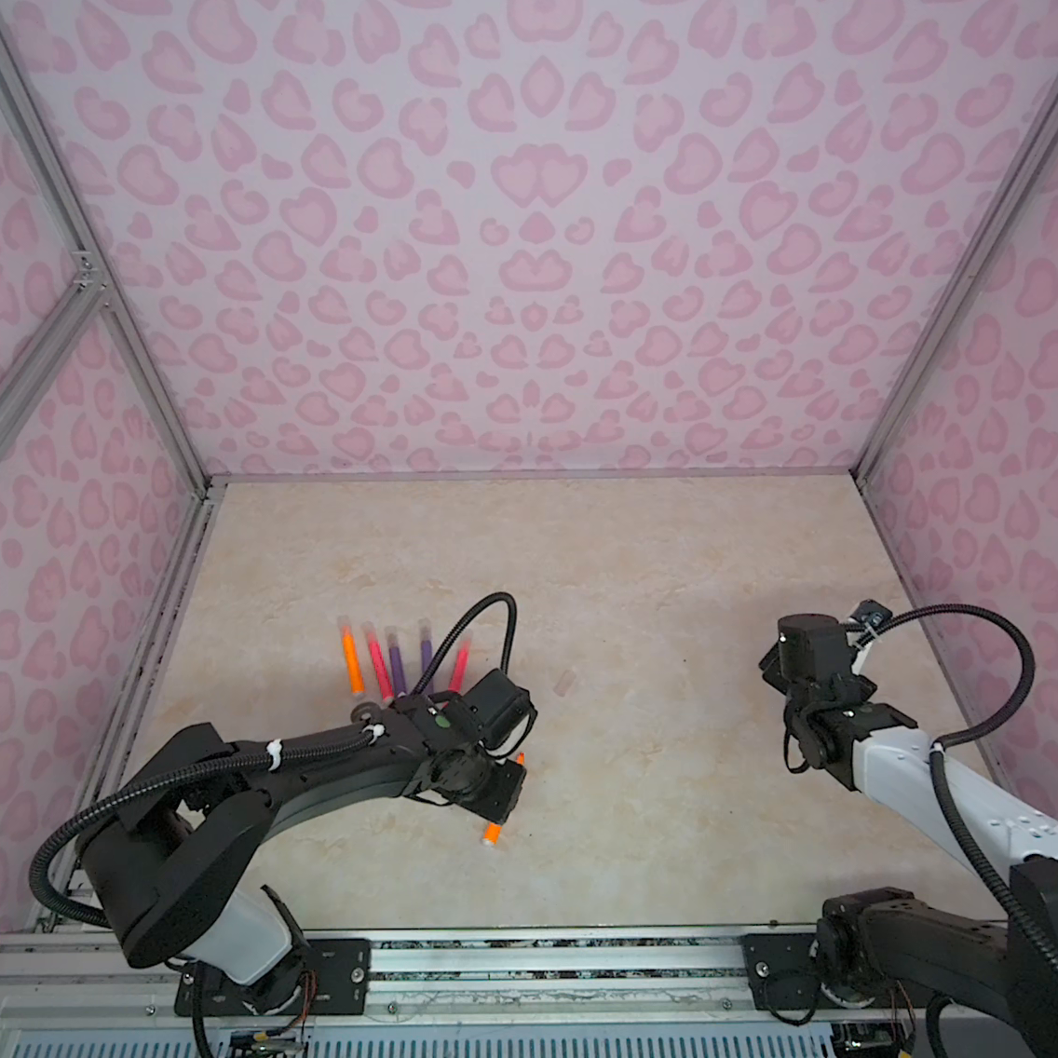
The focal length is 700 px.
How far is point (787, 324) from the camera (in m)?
1.04
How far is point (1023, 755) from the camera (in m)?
0.92
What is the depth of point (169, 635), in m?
1.05
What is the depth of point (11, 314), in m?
0.81
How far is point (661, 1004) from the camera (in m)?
0.73
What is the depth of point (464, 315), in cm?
102.9
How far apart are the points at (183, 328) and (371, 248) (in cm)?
31.4
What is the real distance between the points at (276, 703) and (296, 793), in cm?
51.4
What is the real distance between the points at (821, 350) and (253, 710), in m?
1.00
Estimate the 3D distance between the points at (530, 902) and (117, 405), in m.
0.89
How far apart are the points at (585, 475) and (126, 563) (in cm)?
75.9
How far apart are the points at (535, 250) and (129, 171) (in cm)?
52.3
